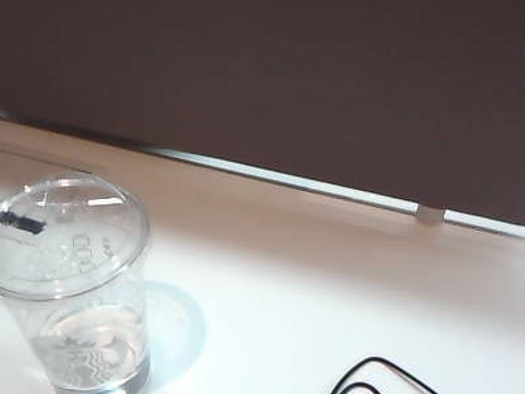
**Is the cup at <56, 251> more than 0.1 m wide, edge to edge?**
No

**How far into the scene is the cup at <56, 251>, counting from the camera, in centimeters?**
31.6 cm, roughly.

